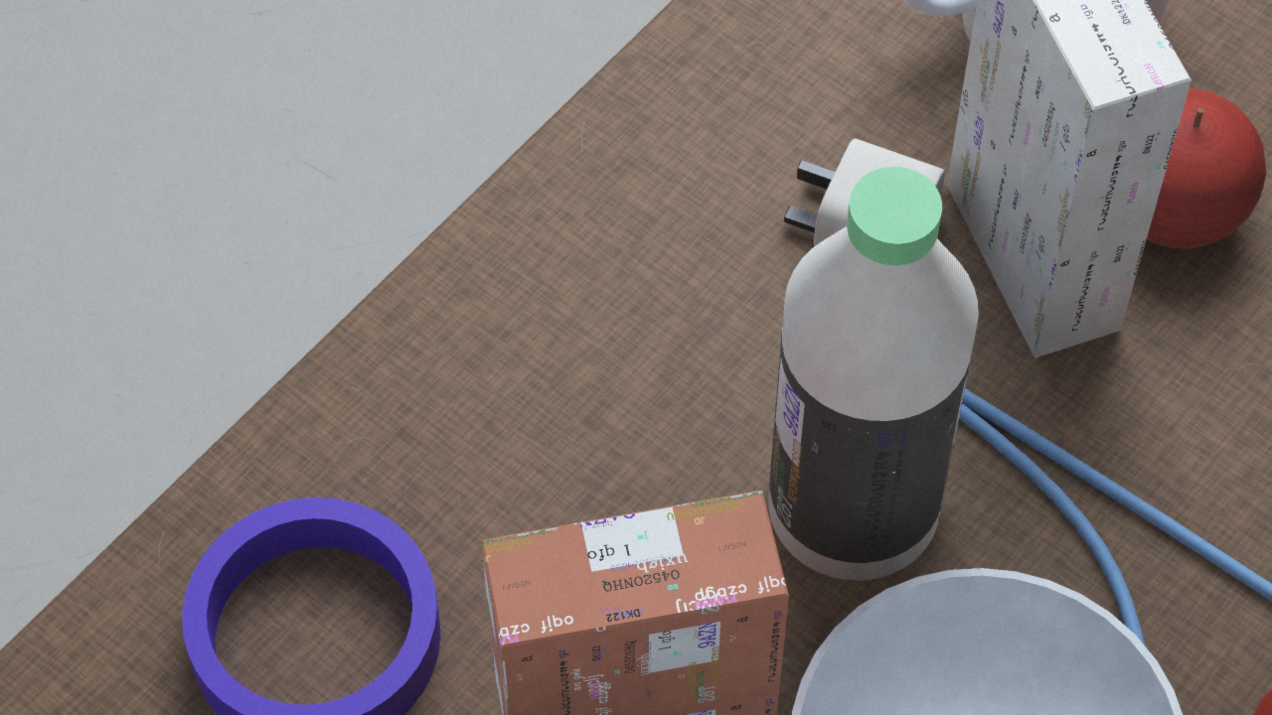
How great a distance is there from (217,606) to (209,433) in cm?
113.7

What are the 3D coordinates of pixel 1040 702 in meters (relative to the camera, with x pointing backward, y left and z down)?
(-1.032, -0.149, 0.127)

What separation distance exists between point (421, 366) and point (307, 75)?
1.271 metres

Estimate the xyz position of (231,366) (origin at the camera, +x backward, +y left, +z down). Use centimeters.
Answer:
(-220.4, 31.9, 0.7)

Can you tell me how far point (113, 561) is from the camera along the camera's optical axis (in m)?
1.070

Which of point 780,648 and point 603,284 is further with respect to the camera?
point 603,284

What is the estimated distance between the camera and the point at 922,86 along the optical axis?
1.184 m

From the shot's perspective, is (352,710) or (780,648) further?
(352,710)

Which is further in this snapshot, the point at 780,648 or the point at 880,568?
the point at 880,568

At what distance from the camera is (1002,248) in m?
1.112

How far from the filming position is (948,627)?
103.2 cm

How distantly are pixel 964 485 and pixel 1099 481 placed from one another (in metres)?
0.052

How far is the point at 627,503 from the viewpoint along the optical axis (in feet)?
3.552

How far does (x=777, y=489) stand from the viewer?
3.440 ft

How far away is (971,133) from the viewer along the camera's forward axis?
110.6cm

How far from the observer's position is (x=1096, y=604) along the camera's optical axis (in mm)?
1012

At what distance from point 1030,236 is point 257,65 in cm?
137.7
